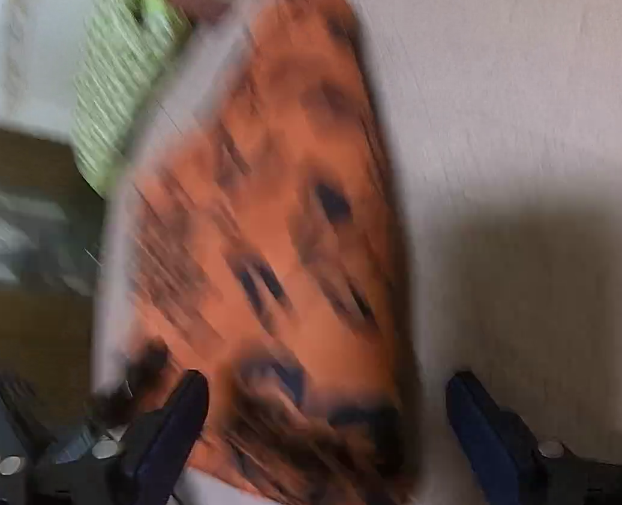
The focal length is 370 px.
- Depth estimate for the spot at pixel <512, 363>, please.
- ~108 millimeters
- Compute the depth of the spot at pixel <50, 53> in camera coordinates.
- ~784 millimeters
- Estimate the true distance between the spot at pixel <54, 60> and the spot at pixel <19, 109>.
- ~290 millimeters
- Of the two, the spot at pixel <54, 60> and the spot at pixel <70, 338>, which one is farther back?
- the spot at pixel <70, 338>
- Less than 700 millimeters between the lens and the spot at pixel <6, 213>? Yes or no?
- no
- Quick one: depth of the spot at pixel <19, 109>?
- ~932 millimeters
- Estimate how far from the lens the spot at pixel <530, 502> is.
- ~55 millimeters
